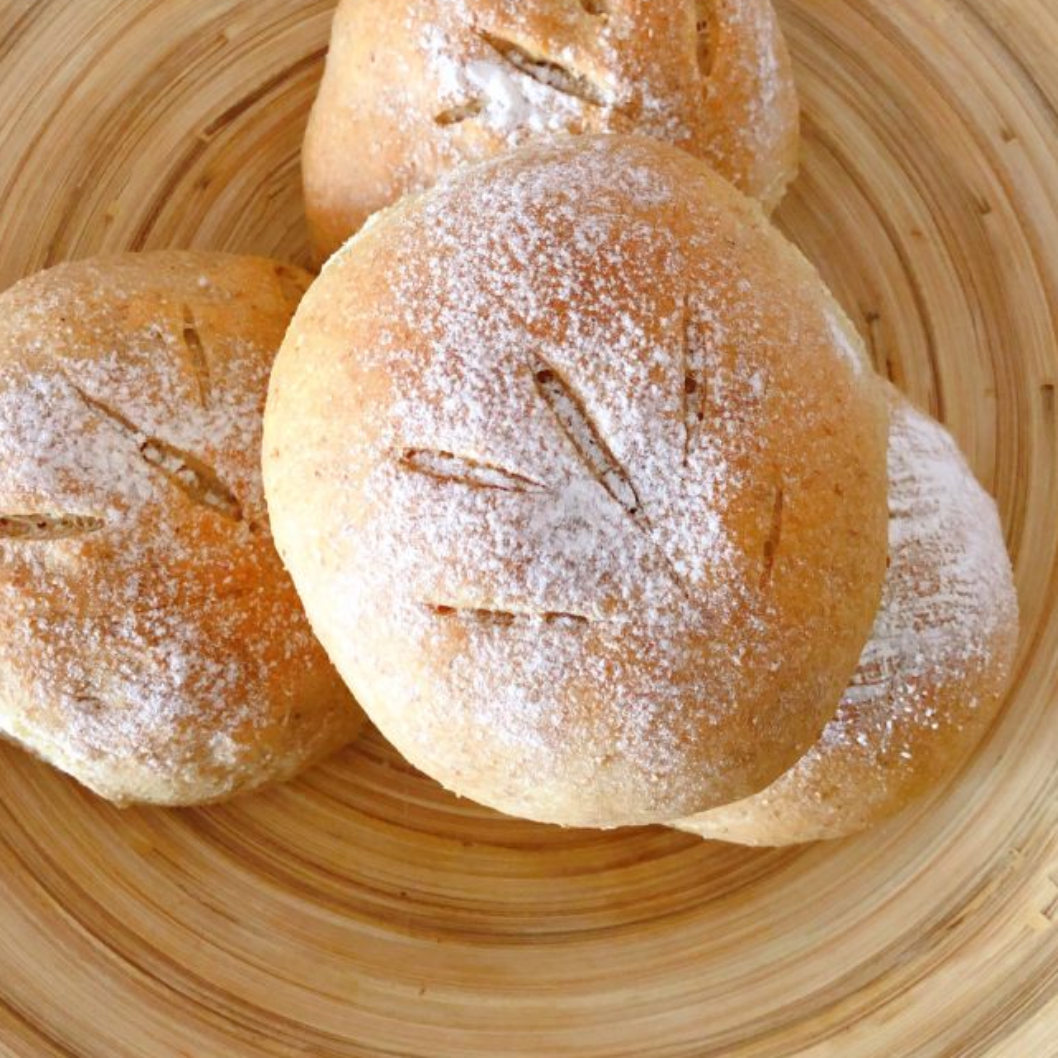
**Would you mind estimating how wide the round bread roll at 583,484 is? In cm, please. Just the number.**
10.5

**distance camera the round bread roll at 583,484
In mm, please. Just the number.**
394

